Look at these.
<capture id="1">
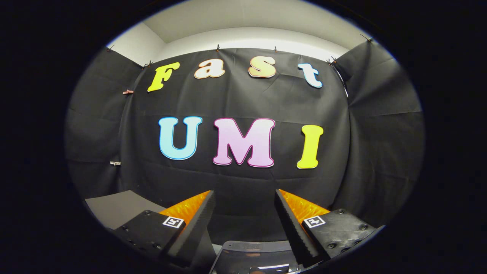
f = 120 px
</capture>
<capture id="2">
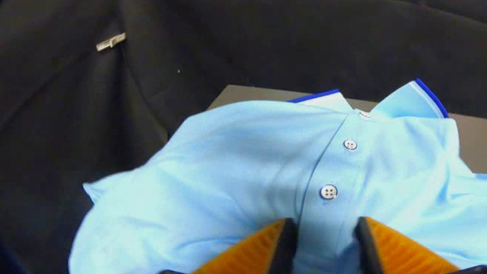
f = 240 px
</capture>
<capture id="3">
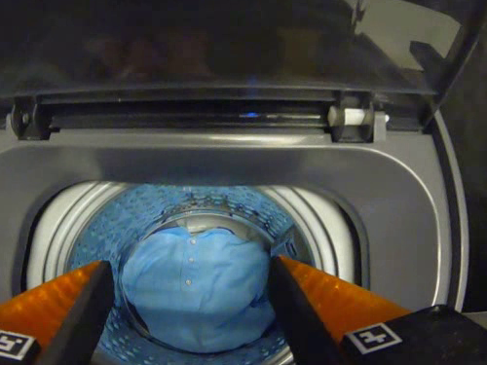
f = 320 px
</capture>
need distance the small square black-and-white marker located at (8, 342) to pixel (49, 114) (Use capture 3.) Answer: Roughly 0.212 meters.
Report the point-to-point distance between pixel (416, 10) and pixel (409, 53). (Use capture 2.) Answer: Close to 0.150 meters.
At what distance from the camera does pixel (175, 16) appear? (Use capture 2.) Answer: I'd estimate 0.712 meters.
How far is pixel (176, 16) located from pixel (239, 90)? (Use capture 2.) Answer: They're about 0.608 meters apart.
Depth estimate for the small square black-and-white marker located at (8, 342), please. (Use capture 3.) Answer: Somewhere near 0.064 meters.
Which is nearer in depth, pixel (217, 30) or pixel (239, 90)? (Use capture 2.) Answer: Pixel (239, 90) is closest.
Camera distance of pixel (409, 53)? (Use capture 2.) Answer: Estimated at 0.527 meters.
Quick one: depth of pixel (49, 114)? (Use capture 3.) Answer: It's roughly 0.215 meters from the lens.
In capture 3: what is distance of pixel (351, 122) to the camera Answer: 0.212 meters from the camera.
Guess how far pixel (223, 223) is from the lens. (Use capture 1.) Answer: Somewhere near 0.692 meters.
